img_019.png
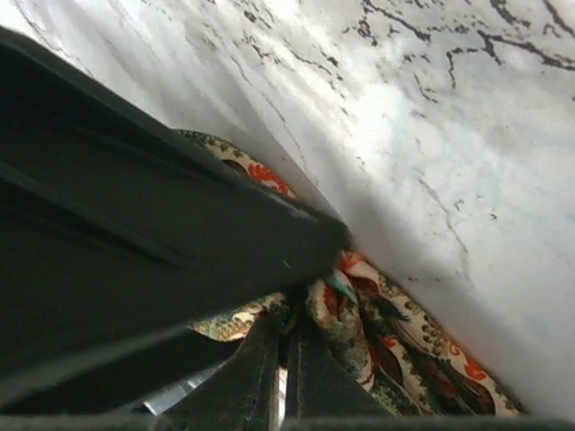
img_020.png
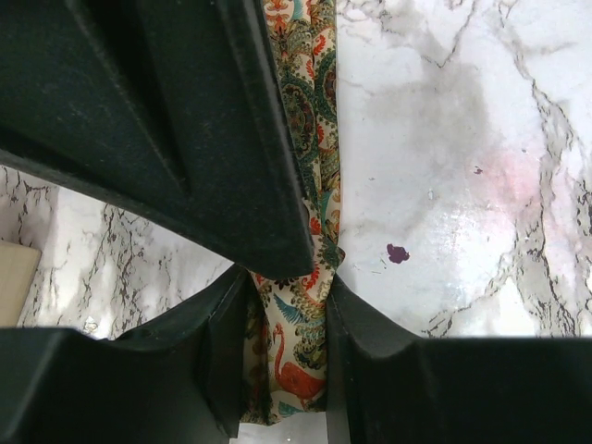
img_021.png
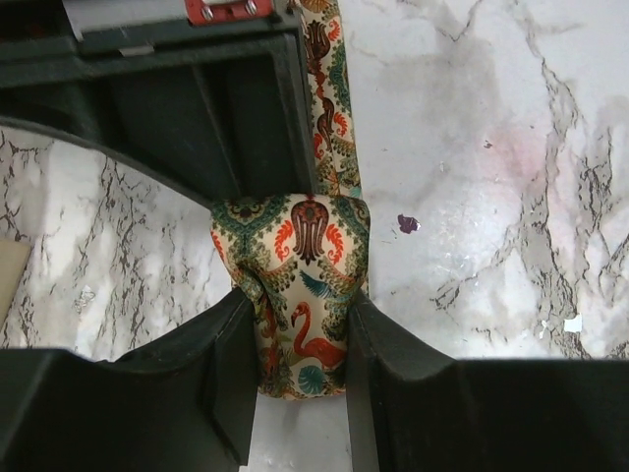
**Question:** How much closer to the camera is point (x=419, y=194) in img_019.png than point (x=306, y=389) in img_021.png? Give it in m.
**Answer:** 0.024 metres.

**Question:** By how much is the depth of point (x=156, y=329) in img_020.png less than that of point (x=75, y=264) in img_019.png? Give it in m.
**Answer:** 0.023 metres.

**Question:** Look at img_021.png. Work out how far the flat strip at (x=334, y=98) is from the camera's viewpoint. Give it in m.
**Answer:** 0.152 metres.

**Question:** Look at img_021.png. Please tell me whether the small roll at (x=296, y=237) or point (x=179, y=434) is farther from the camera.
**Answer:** The small roll at (x=296, y=237).

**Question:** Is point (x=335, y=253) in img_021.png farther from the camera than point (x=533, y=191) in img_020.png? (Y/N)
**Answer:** N.

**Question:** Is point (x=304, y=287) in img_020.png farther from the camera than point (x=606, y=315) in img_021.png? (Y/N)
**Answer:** N.

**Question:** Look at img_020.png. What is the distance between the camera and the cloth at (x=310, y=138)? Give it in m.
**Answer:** 0.154 metres.

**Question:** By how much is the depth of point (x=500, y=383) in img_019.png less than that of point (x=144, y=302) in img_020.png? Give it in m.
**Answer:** 0.051 metres.

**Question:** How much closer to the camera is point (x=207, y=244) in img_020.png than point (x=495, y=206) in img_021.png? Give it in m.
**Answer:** 0.077 metres.

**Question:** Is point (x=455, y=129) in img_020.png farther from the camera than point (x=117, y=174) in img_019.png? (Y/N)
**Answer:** Y.

